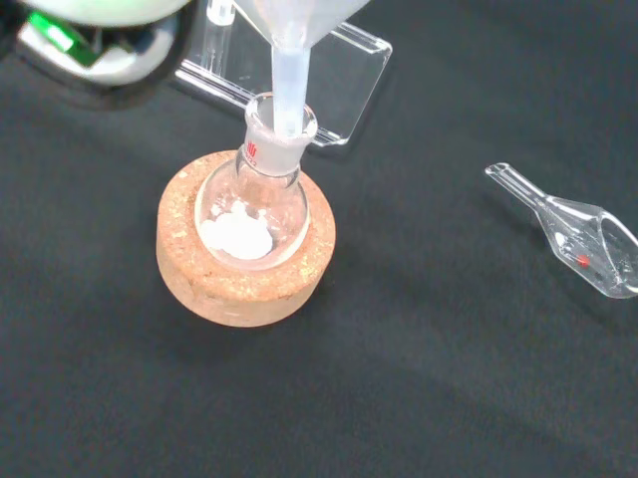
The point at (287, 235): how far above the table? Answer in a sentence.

It's 1.5 in up.

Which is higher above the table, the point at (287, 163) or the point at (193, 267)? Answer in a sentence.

The point at (287, 163) is higher.

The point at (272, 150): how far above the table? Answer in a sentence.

It's 3.5 in up.

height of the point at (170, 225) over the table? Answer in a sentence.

Its height is 1.1 in.

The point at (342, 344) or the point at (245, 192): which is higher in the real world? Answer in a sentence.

It's the point at (245, 192).

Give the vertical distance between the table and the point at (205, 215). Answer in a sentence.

It's 1.4 in up.

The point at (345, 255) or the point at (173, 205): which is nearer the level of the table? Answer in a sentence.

The point at (345, 255) is lower.

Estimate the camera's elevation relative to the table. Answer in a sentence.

It's 10.0 in up.

